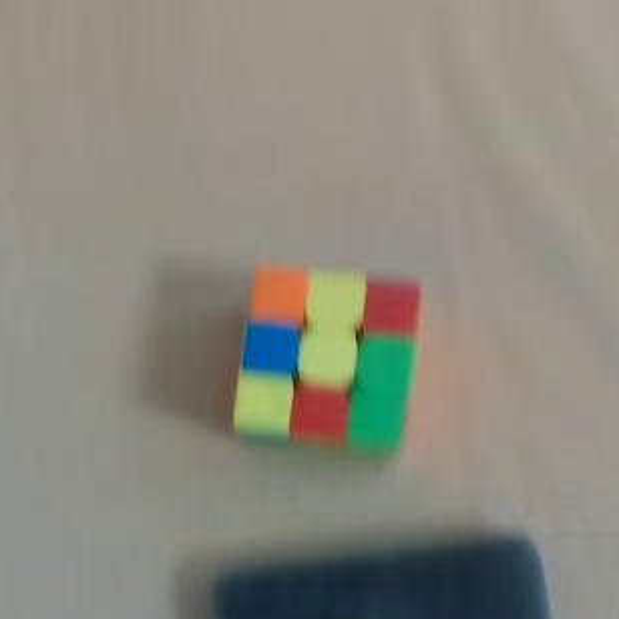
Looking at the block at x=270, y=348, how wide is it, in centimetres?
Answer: approximately 1.8 centimetres
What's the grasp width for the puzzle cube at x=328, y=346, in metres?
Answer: approximately 0.054 metres
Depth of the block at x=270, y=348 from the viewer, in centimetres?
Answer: approximately 39.5 centimetres
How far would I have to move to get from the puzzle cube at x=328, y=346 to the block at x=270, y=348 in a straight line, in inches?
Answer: approximately 0.7 inches
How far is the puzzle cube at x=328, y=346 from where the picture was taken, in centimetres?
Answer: approximately 39.4 centimetres
